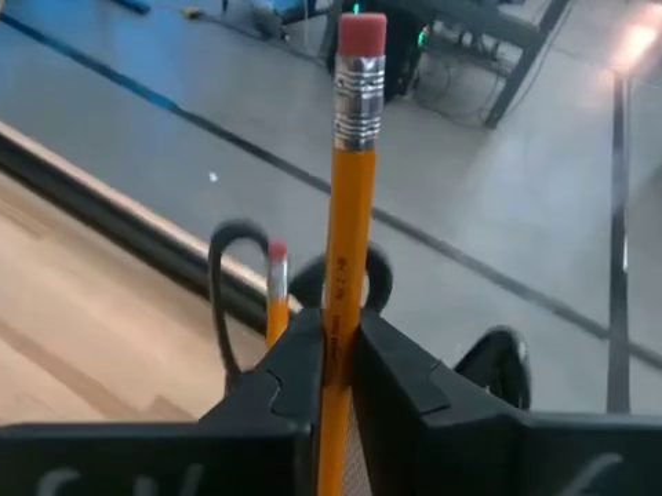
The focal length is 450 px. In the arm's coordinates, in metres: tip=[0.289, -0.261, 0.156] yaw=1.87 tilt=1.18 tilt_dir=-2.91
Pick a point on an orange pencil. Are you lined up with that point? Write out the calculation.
Orange pencil: pixel (349, 193)
Spot straight below the gripper: (338, 323)
Gap right in the picture ≈ -0.008 m (measured in the arm's xy plane; from this camera angle, the point appears right of the landing spot)
Gap up in the picture ≈ -0.001 m
Picture right, in the arm's axes = (cos(yaw), sin(yaw)) = (cos(1.87), sin(1.87)) = (-0.295, 0.956)
Picture up, in the arm's axes = (-sin(yaw), cos(yaw)) = (-0.956, -0.295)
Move = gap right · picture right + gap up · picture up = -0.008 · (-0.295, 0.956) + (-0.001) · (-0.956, -0.295) = (0.003, -0.007) m
New position = tip + move = (0.289, -0.261) + (0.003, -0.007) = (0.292, -0.268) m
Length of the move = √(0.003² + (-0.007)²) = 0.008 m
Lined up (within 0.02 m)? 0.008 < 0.02, so yes
